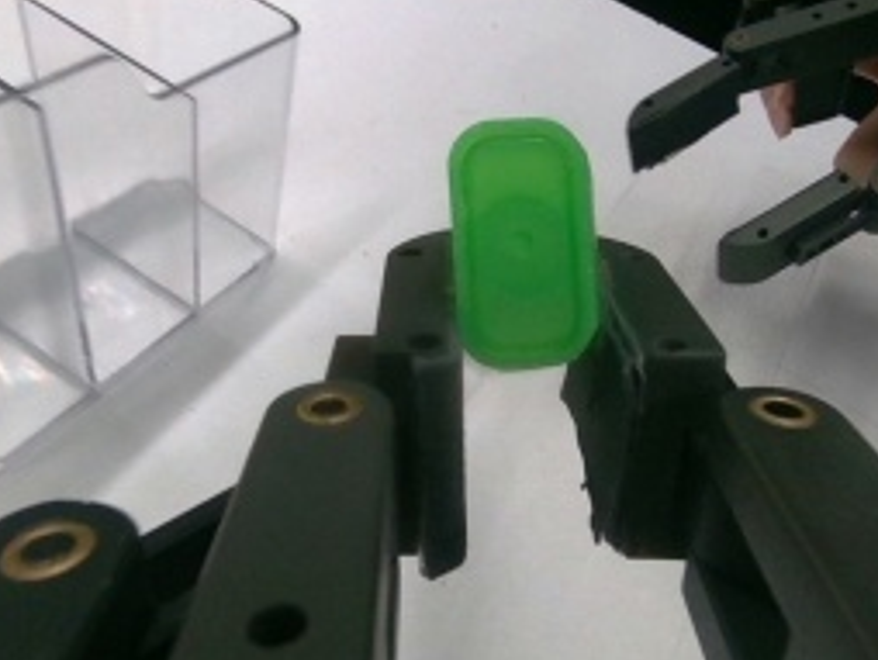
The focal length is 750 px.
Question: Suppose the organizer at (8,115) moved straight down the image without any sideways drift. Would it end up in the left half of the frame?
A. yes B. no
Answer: A. yes

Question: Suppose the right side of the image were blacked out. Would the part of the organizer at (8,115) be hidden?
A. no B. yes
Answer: A. no

